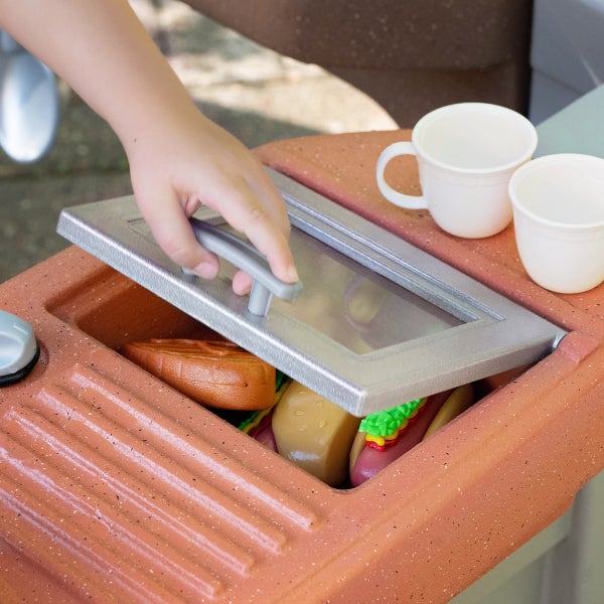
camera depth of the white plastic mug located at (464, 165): 0.964 m
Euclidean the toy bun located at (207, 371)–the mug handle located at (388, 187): 0.158 m
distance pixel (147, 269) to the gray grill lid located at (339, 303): 0.101 m
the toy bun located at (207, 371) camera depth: 0.884 m
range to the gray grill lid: 0.876 m
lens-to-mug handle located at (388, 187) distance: 0.957 m
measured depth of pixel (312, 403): 0.898 m
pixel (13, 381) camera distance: 0.866 m
